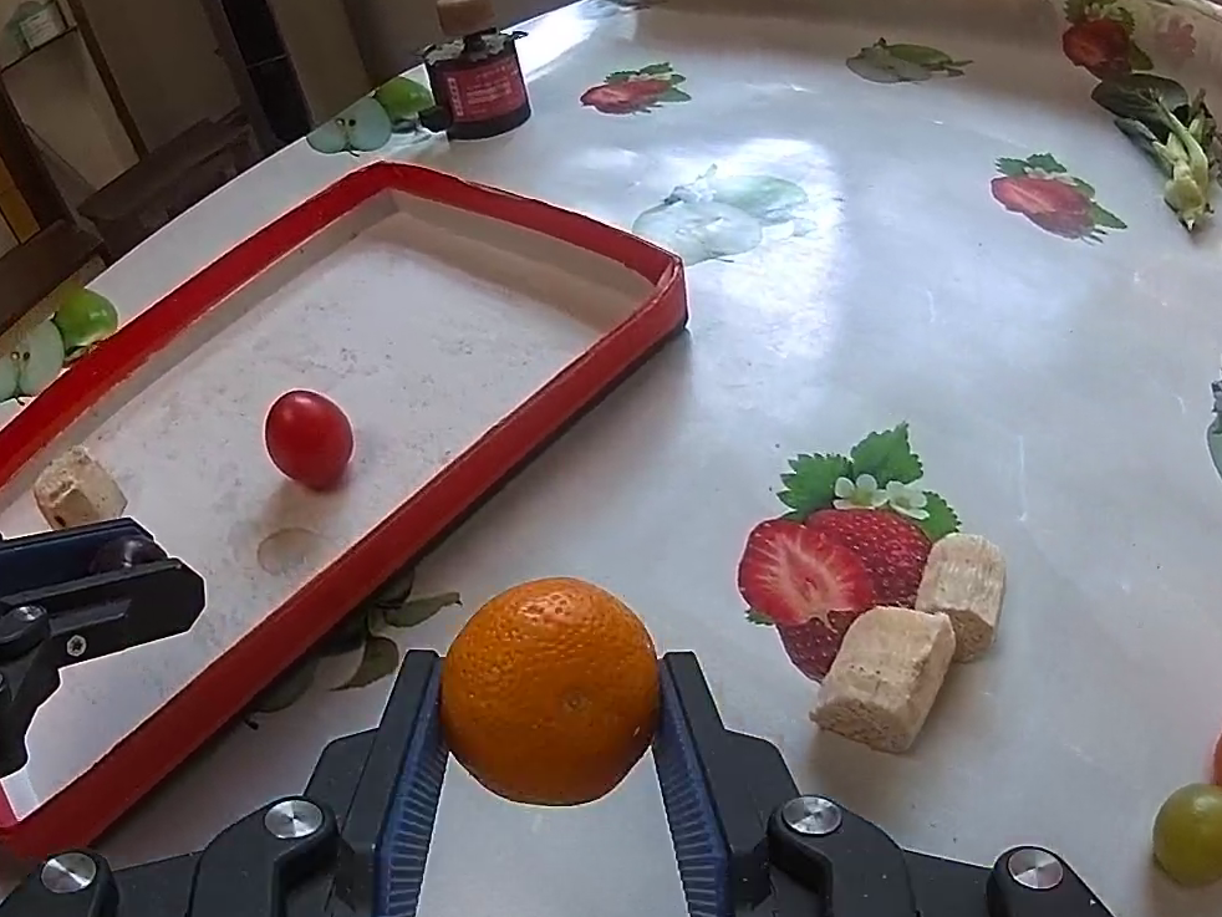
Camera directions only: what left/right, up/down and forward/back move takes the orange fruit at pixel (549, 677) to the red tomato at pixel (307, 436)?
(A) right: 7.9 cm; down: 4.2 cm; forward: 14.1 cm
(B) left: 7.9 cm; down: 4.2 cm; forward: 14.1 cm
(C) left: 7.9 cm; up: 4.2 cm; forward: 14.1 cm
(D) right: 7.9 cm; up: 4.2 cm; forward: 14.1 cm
C
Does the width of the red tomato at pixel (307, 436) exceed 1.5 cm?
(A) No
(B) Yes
B
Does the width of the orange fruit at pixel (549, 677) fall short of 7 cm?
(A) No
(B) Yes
B
